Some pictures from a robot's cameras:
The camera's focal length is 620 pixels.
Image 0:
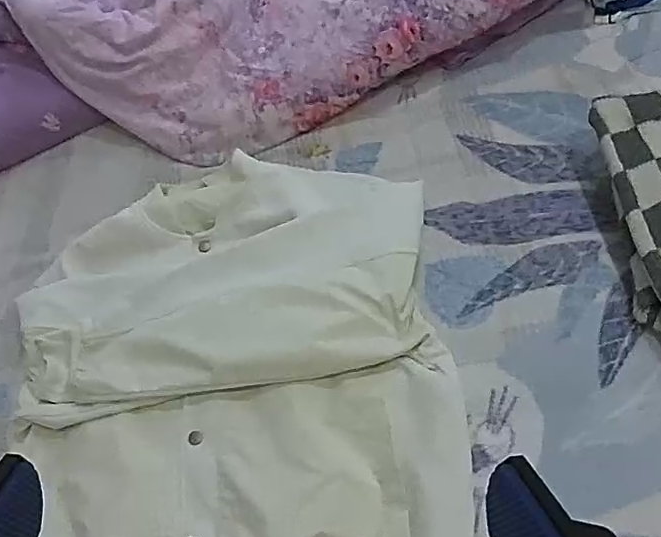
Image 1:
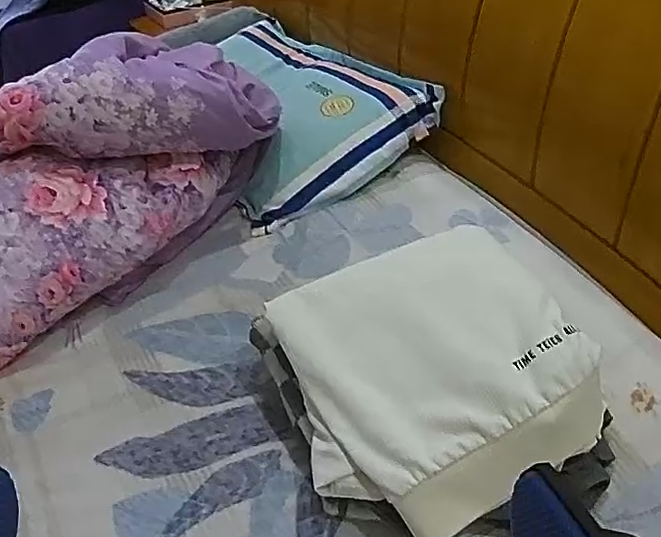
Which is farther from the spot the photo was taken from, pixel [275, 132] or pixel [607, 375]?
pixel [275, 132]
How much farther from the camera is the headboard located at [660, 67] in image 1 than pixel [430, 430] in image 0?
0.124 meters
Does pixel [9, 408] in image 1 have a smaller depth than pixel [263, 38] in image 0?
yep
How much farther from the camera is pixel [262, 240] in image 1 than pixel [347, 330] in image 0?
0.333 meters
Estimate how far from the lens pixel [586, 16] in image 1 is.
0.748 meters
